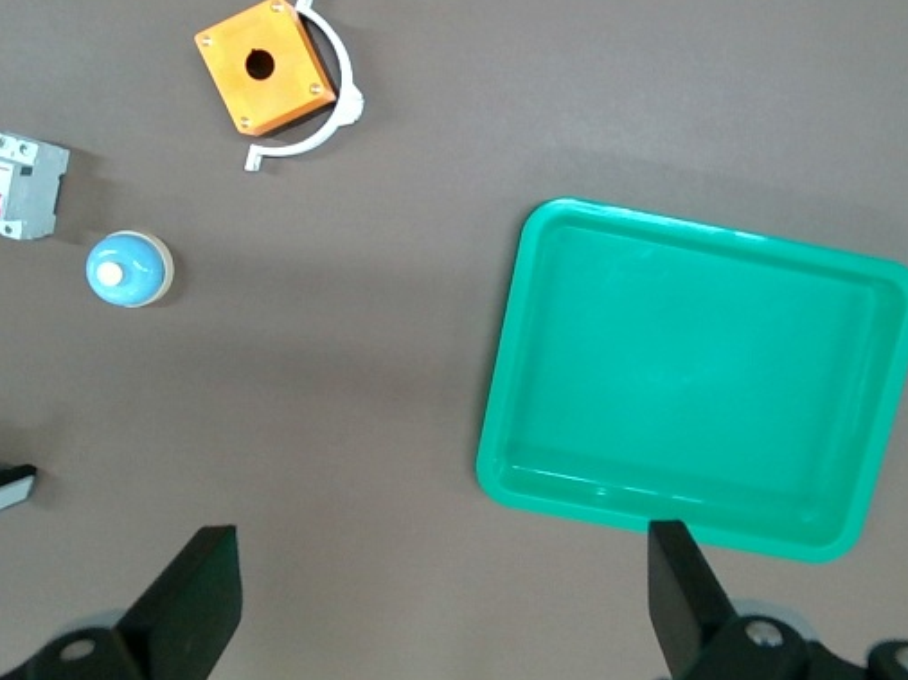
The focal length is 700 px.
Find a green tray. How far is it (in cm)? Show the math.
Position in the image: (703, 376)
Opposite edges: (501, 344), (891, 420)
Size in the image = sqrt((891 - 501)^2 + (420 - 344)^2) = 397 px
True size ≈ 32.7 cm
Depth = focal length * true size / size in the image = 700 * 32.7 / 397 = 57.7 cm
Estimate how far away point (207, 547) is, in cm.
13.6
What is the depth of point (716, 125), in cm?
56.3
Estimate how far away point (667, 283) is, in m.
0.580
